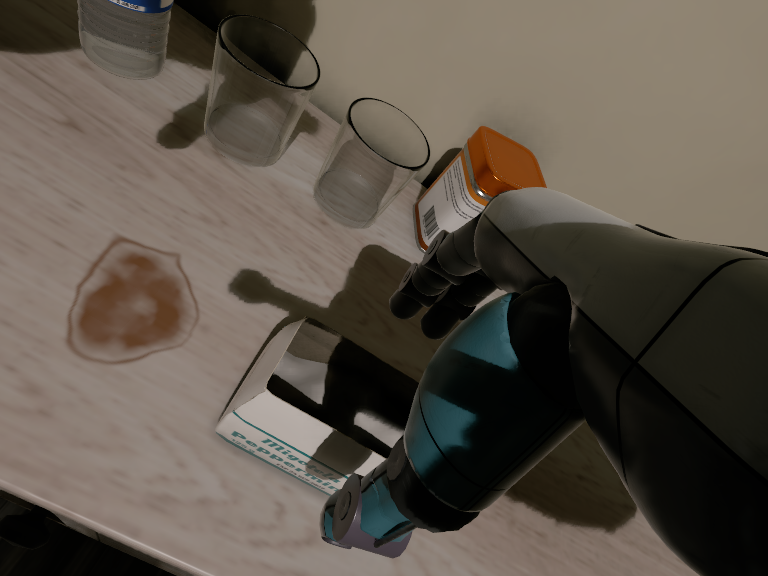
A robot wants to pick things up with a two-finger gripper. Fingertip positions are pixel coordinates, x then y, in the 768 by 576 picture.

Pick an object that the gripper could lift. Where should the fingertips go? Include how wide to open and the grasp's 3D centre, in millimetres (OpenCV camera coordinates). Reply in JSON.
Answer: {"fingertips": [[205, 55], [312, 108]], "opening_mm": 90, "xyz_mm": [-101, -170, 340]}

